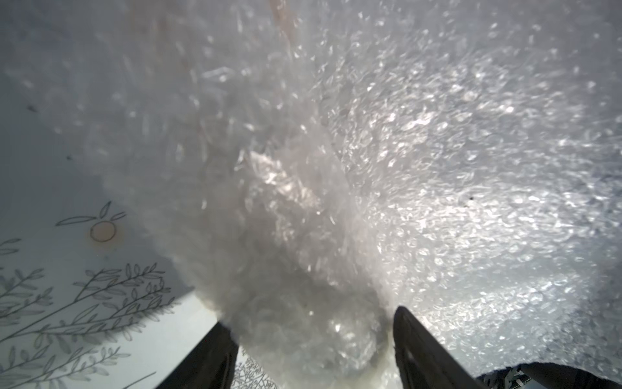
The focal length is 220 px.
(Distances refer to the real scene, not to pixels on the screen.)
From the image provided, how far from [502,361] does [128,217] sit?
24.2 cm

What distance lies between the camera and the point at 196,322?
0.111 metres

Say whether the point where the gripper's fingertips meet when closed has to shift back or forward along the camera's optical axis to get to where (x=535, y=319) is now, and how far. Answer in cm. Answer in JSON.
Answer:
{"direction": "forward", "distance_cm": 4.4}

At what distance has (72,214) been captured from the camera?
3.35 inches

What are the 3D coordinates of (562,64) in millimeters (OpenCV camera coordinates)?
(80, -38, 70)

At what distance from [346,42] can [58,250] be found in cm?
13.0

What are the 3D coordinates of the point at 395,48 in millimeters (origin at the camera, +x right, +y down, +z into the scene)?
(28, -47, 75)

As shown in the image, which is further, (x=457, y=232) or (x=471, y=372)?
(x=471, y=372)

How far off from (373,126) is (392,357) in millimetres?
96

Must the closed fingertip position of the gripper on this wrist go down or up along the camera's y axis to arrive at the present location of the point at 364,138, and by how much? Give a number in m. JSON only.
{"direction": "up", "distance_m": 0.070}

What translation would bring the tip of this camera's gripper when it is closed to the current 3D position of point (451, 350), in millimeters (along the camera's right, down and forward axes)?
(85, 41, 40)

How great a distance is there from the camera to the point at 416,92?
0.266 ft

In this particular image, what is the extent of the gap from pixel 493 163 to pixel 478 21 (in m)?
0.052

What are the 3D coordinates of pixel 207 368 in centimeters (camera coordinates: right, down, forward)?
(-3.2, 5.0, 6.7)

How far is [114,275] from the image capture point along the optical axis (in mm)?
93

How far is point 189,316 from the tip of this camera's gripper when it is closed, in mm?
64

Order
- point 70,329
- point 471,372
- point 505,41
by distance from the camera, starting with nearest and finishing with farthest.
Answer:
point 505,41 < point 70,329 < point 471,372

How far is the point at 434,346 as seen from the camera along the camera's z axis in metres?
0.070

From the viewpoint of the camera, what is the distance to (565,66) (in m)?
0.070

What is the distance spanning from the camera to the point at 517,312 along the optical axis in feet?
0.441

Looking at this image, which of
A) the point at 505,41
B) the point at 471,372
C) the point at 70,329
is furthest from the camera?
the point at 471,372

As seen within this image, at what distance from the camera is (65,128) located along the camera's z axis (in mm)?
82

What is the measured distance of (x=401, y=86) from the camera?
80 mm

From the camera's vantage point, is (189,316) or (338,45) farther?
(189,316)

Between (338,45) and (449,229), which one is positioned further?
(449,229)

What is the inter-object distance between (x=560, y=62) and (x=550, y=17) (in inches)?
0.55

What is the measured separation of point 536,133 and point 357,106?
74 millimetres
